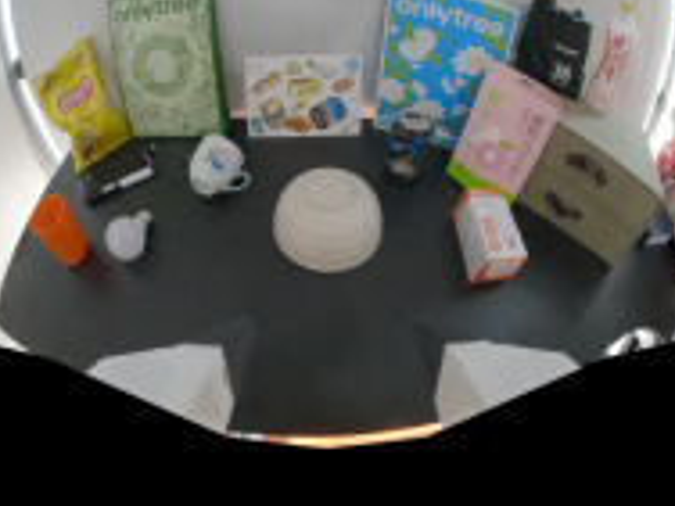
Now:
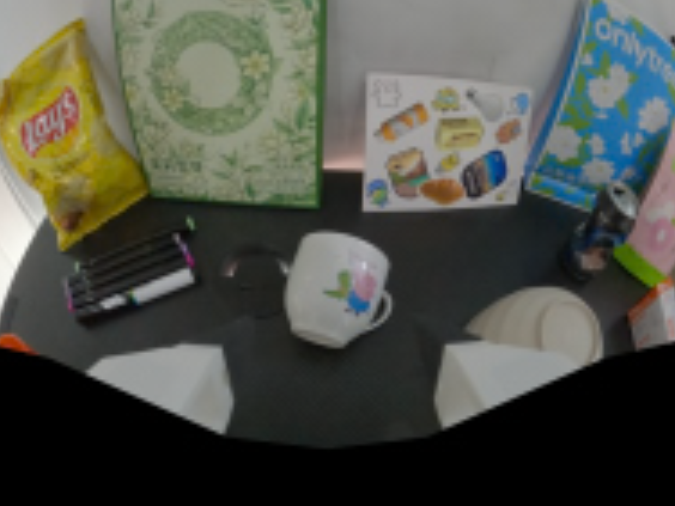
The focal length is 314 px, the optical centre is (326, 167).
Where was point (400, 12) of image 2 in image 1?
[258, 22]
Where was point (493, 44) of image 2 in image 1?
[320, 31]
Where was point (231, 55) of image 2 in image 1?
[171, 55]
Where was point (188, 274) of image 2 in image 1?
[149, 170]
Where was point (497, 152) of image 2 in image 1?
[335, 98]
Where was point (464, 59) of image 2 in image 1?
[303, 42]
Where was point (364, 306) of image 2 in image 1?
[221, 167]
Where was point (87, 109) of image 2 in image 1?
[97, 87]
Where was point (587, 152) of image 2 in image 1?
[412, 95]
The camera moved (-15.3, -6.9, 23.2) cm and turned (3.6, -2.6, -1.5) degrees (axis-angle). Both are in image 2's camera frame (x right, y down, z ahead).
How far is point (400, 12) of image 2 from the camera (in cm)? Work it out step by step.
Same point in image 1: (258, 22)
Lens distortion: too large to triangulate
Estimated depth: about 25.8 cm
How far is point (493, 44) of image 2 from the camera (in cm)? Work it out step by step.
Same point in image 1: (320, 31)
Lens distortion: too large to triangulate
Estimated depth: about 27.3 cm
